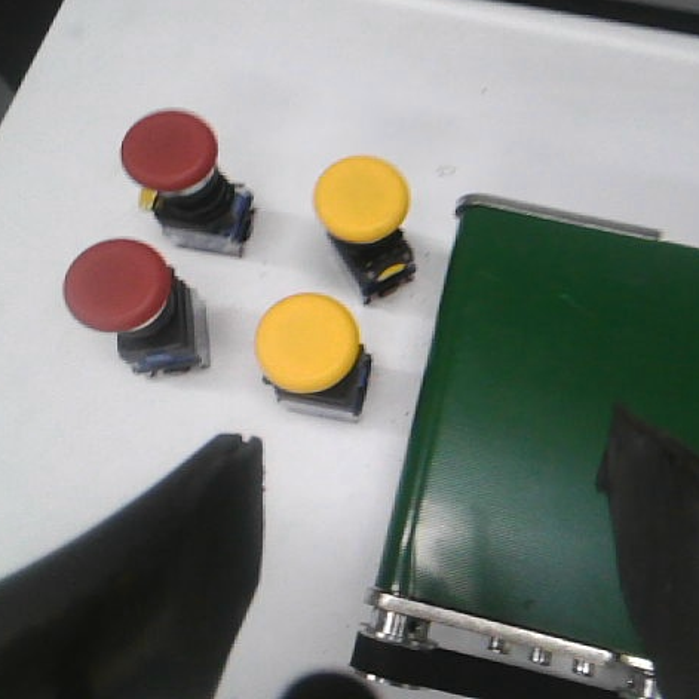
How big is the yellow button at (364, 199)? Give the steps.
True size ≈ 3.7 cm
Endpoints: (315, 199), (408, 199)
Size in the image = 408 - 315 = 93 px
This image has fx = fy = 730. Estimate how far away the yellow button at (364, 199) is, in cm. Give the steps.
Depth = focal length · true size / size in the image = 730 · 3.7 / 93 = 29.0 cm
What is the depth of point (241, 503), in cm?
10.6
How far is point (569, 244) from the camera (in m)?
0.288
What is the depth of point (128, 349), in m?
0.302
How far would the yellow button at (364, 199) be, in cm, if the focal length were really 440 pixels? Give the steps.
Depth = focal length · true size / size in the image = 440 · 3.7 / 93 = 17.5 cm
